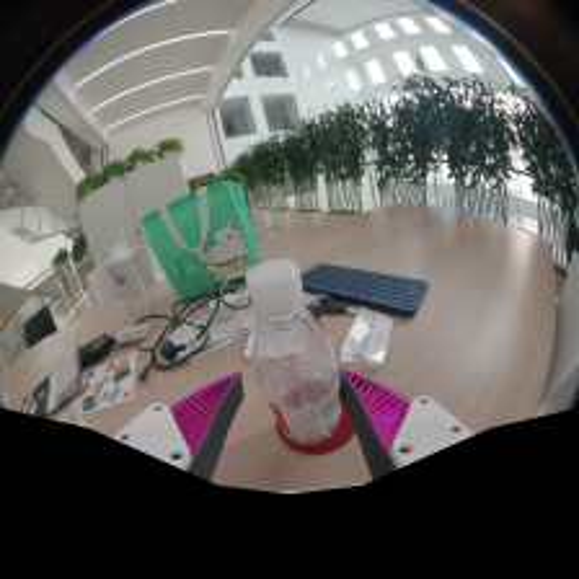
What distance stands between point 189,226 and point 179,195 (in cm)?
244.3

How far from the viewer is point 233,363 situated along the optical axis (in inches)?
12.44

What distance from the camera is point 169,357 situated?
33.1cm

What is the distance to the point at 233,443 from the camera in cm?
19.4

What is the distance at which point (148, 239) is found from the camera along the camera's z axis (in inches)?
18.74

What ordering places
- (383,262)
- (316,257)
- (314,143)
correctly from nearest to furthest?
(383,262), (316,257), (314,143)

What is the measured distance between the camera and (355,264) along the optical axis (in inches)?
21.32

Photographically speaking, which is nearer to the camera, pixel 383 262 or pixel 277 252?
pixel 383 262

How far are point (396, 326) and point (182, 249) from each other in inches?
18.85

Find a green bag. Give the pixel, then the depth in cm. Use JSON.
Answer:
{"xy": [197, 241], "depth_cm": 48.7}

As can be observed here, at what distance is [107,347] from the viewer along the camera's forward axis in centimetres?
38.5

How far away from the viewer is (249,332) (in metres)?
0.377

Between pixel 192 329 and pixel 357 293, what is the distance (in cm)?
31.9

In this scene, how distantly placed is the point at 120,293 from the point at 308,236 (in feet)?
2.290

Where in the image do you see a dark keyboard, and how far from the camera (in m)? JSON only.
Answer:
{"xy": [365, 285], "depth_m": 0.406}

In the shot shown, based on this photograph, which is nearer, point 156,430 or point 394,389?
point 156,430

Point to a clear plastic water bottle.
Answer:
(295, 357)

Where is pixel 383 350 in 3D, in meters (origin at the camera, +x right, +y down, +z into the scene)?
(0.117, 0.078, 0.260)

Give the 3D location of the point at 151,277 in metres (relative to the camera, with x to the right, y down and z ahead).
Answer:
(-0.624, -0.046, 0.869)

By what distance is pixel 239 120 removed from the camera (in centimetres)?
575.8
